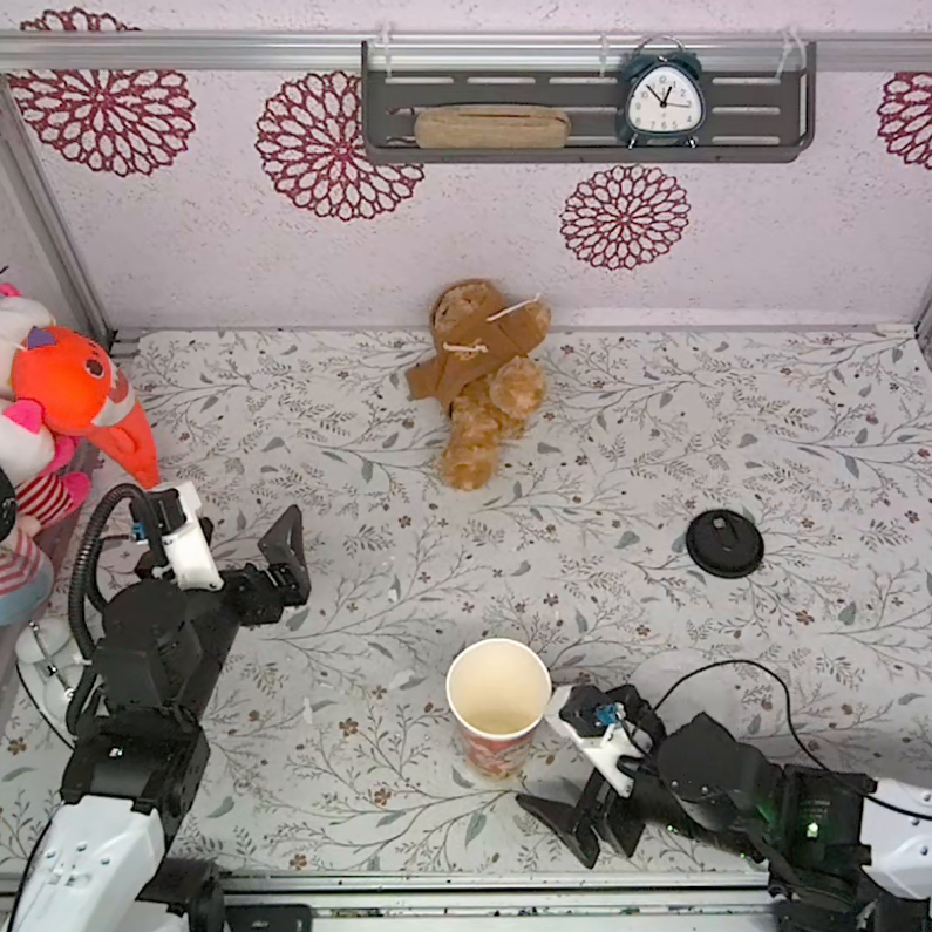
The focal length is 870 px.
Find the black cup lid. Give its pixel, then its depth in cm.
(723, 543), 100.7 cm
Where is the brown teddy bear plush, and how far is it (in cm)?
(482, 361), 109.1 cm
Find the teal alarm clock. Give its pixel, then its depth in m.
(664, 101), 0.916 m
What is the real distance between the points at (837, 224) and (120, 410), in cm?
93.0
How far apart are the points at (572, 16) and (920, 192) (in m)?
0.521
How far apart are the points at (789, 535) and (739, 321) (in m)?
0.374
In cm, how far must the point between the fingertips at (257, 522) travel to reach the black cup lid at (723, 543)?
53.0
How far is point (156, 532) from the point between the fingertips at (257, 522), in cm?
15.3
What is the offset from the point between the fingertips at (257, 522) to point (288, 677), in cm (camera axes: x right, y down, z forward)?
0.5, 17.6, 11.1
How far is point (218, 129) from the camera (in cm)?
103.4
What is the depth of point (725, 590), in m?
0.982
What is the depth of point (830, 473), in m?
1.094
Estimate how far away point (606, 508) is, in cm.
105.5
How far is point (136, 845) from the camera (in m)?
0.548
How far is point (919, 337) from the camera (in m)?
1.266
